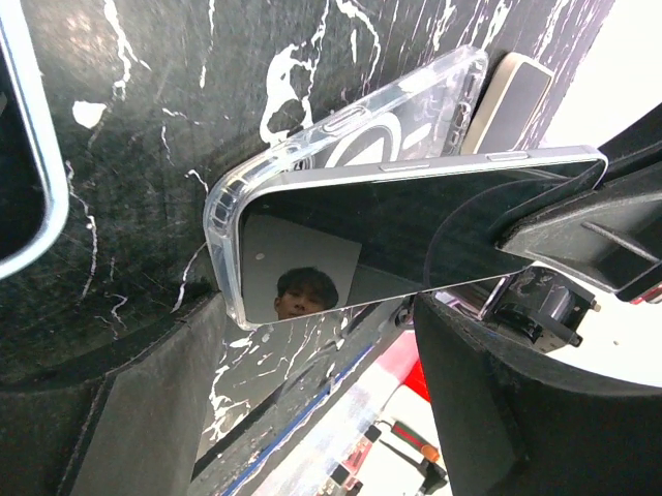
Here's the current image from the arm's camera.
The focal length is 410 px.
forward end effector travel left to the phone case at 415,118 (metres): 0.098
the phone case at 415,118 lateral displacement from the fingertips (metres; count right as positive): 0.047
